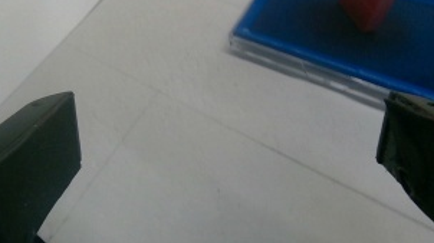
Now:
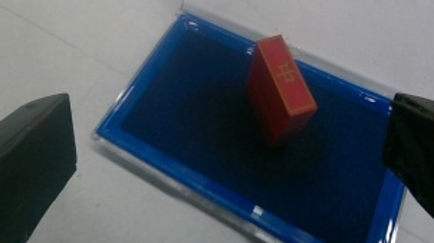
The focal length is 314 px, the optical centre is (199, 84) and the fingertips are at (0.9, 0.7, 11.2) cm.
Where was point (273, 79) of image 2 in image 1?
out of view
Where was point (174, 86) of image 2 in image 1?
[283, 3]
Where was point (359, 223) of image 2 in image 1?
out of view
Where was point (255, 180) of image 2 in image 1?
[356, 52]
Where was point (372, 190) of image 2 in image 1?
out of view
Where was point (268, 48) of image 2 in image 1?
out of view
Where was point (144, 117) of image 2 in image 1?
[265, 22]
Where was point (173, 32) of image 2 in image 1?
out of view
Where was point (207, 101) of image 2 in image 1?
[310, 10]
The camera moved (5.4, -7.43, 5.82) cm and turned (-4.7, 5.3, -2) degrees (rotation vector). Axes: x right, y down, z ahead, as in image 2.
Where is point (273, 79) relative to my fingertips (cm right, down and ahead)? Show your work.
Match in image 1: out of view, so can't triangulate
Estimated depth ≈ 11.2 cm
Right of the camera = (x − centre x) × depth / focal length = (273 − 199) × 11.2 / 314 = 2.6 cm
Down from the camera = (y − centre y) × depth / focal length = (79 − 84) × 11.2 / 314 = -0.2 cm
Offset = (right, down, depth) − fingertips = (2.6, -0.2, 11.2) − (0.9, 0.7, 11.2) = (1.7, -0.9, 0.0) cm
Between the fingers? yes
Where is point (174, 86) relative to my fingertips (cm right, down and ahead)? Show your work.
Match in image 1: (283, 3)
Lens distortion: small
With the camera's turn undone = (283, 3) rotated by (4.7, -5.3, 2) degrees = (257, -21)
Shift in y = -21 − 86 = -107 px
Pixels from centre = -21 − 84 = -105 px
Depth = (focal length × move down − pixels from centre × move ahead) / shift = (314 × (-7.43) − (-105) × 5.82) / (-107) = (-2333.02 − (-611.1)) / (-107) = -1721.92 / (-107) = 16.1 cm
Right of the camera = (x − centre x) × depth / focal length = (174 − 199) × 16.1 / 314 = -1.3 cm
Down from the camera = (y − centre y) × depth / focal length = (86 − 84) × 16.1 / 314 = 0.1 cm
Offset = (right, down, depth) − fingertips = (-1.3, 0.1, 16.1) − (0.9, 0.7, 11.2) = (-2.2, -0.6, 4.9) cm
Between the fingers? no
